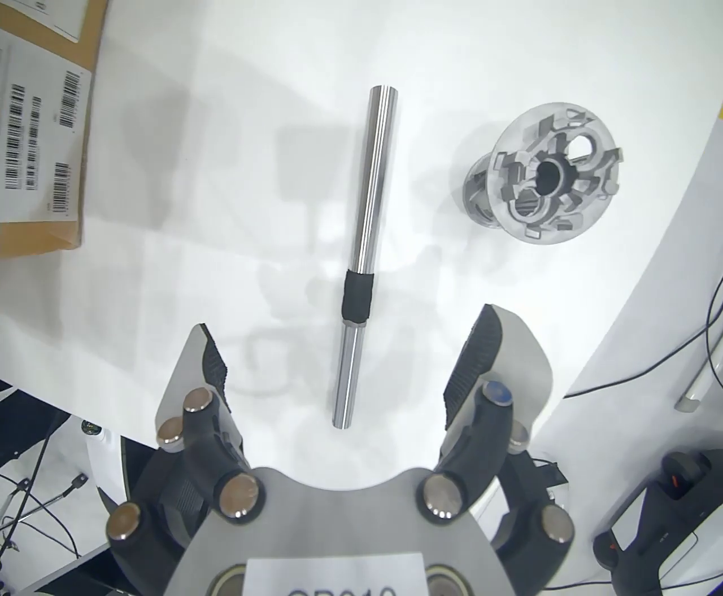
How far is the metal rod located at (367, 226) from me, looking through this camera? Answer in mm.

173mm.

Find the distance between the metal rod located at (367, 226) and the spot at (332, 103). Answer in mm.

78mm.

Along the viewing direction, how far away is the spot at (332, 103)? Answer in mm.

164mm.

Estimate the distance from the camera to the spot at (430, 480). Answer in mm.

62mm.

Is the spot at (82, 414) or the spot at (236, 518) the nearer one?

The spot at (236, 518).

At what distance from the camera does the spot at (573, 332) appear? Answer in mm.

190mm.

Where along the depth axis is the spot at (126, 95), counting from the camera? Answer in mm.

168mm.

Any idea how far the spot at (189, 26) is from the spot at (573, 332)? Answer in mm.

325mm.

